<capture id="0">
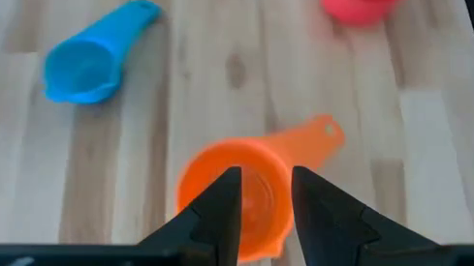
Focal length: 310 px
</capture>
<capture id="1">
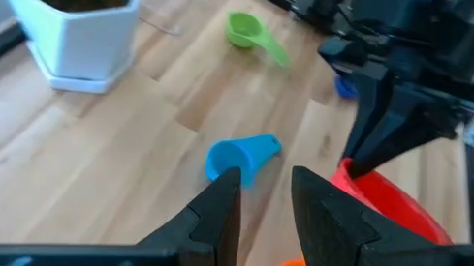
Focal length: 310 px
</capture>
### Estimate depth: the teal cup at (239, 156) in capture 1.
It's about 16.6 inches away.

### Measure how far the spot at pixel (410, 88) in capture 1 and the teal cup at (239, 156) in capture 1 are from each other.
About 9.6 inches apart.

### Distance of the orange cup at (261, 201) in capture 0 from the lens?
The camera is 9.0 inches from the orange cup at (261, 201) in capture 0.

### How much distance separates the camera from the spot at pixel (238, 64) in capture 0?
The camera is 12.1 inches from the spot at pixel (238, 64) in capture 0.

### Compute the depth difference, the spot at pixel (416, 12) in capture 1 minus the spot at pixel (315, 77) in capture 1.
Estimated -15.7 inches.

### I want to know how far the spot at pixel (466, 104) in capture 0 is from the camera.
Close to 11.8 inches.

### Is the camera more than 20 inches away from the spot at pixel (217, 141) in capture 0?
No.

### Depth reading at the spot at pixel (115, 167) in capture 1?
Close to 15.2 inches.

